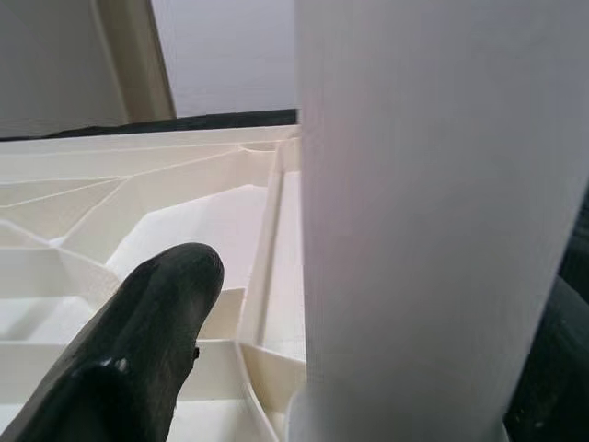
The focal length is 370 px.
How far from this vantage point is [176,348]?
0.231 ft

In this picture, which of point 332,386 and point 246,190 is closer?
point 332,386

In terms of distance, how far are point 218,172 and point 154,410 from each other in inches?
10.50

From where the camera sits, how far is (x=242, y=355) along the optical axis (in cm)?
13.5

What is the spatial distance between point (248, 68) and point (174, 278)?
0.52 m

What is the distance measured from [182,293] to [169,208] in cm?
23.4

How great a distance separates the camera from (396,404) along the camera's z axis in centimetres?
6.0

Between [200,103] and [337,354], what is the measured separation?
0.56 m

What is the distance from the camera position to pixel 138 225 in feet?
0.90

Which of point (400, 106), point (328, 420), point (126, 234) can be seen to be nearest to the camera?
point (400, 106)

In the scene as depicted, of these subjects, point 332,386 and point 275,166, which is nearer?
point 332,386

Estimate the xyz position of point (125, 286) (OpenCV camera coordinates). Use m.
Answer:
(-0.033, 0.014, 0.073)

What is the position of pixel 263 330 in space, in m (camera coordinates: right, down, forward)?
(-0.013, 0.048, 0.154)

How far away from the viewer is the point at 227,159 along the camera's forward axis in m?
0.33

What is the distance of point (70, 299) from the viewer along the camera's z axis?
0.20 metres

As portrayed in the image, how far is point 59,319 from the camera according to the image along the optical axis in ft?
0.61

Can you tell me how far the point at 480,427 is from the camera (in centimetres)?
6.3

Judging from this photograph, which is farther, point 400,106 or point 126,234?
point 126,234

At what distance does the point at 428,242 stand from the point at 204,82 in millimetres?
558

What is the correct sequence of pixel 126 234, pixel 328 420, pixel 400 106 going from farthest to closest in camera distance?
pixel 126 234
pixel 328 420
pixel 400 106

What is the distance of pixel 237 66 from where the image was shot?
538 mm

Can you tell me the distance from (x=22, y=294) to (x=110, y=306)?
182 millimetres

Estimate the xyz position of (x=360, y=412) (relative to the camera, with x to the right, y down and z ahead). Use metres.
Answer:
(0.011, 0.034, 0.063)
